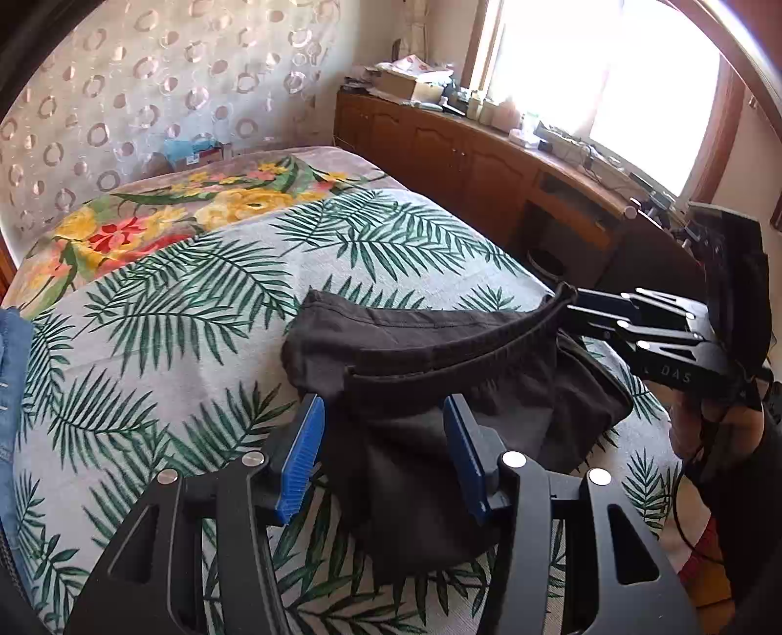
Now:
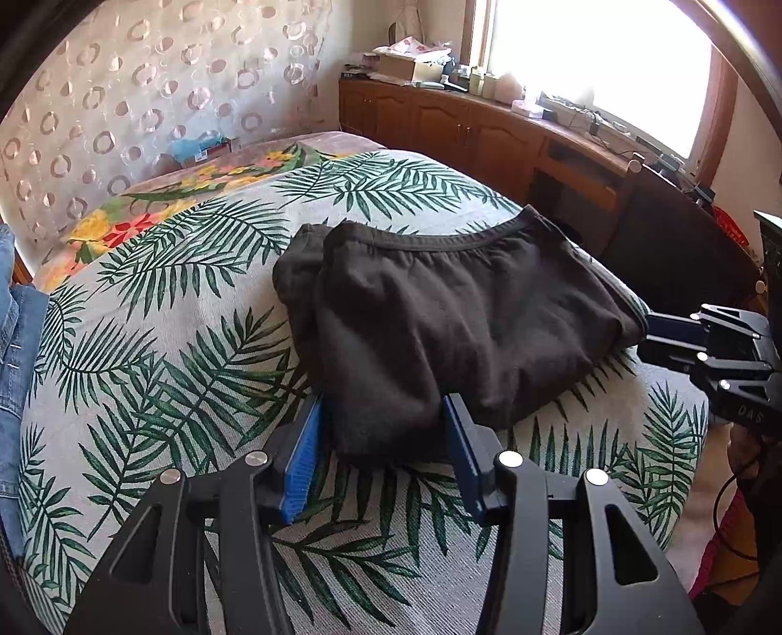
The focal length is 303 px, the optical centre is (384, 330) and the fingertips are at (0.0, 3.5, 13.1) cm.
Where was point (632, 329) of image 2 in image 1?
[619, 411]
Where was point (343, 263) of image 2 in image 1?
[355, 347]
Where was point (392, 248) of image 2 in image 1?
[404, 334]
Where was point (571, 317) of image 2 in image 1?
[565, 411]
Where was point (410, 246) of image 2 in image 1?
[422, 334]
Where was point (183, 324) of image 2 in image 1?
[184, 391]
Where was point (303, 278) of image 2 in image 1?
[314, 361]
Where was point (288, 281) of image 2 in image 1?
[298, 364]
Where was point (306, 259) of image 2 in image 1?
[316, 338]
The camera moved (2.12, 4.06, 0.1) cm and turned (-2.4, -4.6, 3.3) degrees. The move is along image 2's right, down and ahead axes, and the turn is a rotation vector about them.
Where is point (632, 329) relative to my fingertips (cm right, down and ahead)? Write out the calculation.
In image 1: (619, 411)
Lens distortion: too large to triangulate
Estimated depth ≈ 14.5 cm
Right of the camera ≈ 15.9 cm
Down from the camera ≈ 0.0 cm
Offset = (right, down, depth) - fingertips = (15.9, 0.0, 14.5) - (0.0, 3.5, 13.1) = (15.9, -3.5, 1.4) cm
Is that point where the fingertips would close? no
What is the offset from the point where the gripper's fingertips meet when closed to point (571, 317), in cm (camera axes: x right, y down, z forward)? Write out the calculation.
In image 1: (565, 411)
Lens distortion: too large to triangulate
Estimated depth ≈ 15.2 cm
Right of the camera ≈ 10.9 cm
Down from the camera ≈ -0.7 cm
Offset = (right, down, depth) - fingertips = (10.9, -0.7, 15.2) - (0.0, 3.5, 13.1) = (10.9, -4.2, 2.1) cm
Is that point where the fingertips would close? no
